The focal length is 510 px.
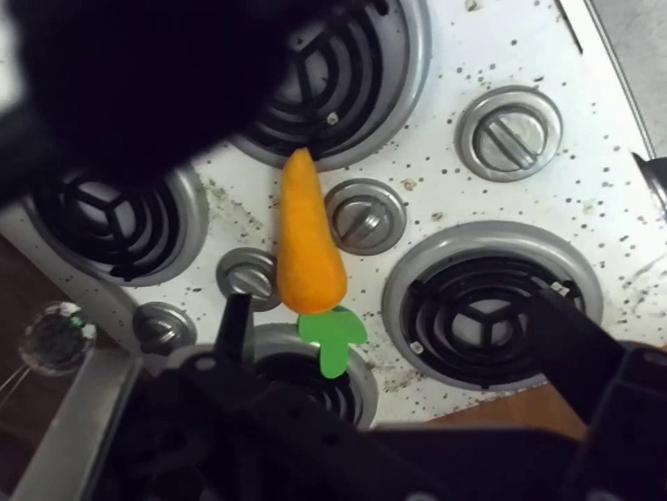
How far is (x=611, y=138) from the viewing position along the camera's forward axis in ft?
0.870

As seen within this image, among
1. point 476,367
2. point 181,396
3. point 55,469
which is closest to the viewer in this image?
point 55,469

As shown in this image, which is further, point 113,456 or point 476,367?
point 476,367

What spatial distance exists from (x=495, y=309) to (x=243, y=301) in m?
0.209

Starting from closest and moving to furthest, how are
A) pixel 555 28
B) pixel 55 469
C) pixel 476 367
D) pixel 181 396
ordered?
pixel 55 469 → pixel 181 396 → pixel 555 28 → pixel 476 367

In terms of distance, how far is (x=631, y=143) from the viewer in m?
0.269

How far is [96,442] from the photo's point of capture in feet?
0.282

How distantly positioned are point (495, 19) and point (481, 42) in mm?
11

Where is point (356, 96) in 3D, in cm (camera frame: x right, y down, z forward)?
(1.1, -7.9, 26.3)

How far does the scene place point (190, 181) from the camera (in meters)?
0.324

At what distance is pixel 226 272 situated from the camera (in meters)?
0.355

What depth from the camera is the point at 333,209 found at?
11.93 inches

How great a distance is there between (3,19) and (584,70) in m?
0.324

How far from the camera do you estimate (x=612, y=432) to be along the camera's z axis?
0.087 metres

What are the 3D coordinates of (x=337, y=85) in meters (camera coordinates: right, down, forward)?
(0.002, -0.085, 0.262)

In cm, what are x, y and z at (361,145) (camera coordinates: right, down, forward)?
(1.5, -5.7, 27.5)

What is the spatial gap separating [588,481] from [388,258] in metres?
0.246

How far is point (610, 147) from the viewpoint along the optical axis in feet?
0.878

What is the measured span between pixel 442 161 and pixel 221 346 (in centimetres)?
19.8

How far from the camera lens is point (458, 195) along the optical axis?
0.961 ft

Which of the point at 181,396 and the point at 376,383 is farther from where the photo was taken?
the point at 376,383

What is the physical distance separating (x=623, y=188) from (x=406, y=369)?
179mm

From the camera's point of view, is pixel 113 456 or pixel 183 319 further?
pixel 183 319
